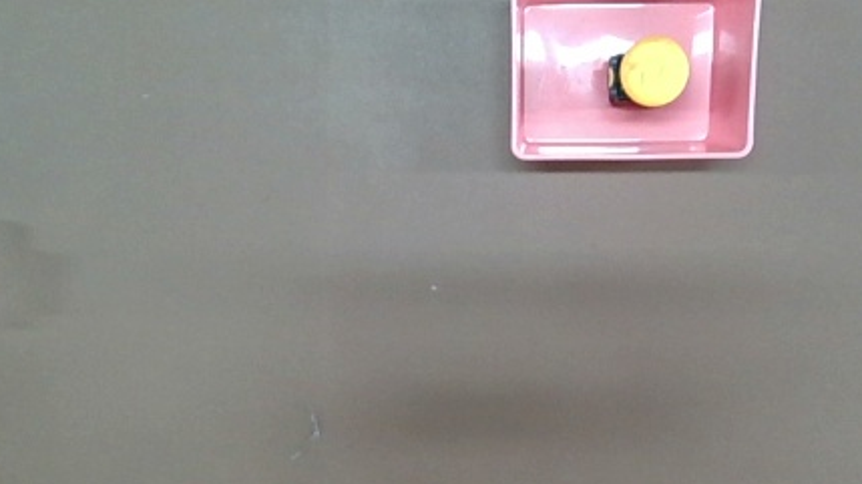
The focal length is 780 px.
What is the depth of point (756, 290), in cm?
55.3
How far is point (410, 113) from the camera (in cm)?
53.2
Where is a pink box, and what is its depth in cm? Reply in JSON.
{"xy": [577, 17], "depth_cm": 51.1}
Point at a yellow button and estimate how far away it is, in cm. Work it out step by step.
Pixel: (654, 69)
Opposite edges: (619, 71), (688, 71)
Apparent size = 688 - 619 = 69 px
Real size ≈ 3.9 cm
Depth = focal length * real size / apparent size = 780 * 3.9 / 69 = 44.1 cm
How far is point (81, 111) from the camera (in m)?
0.536
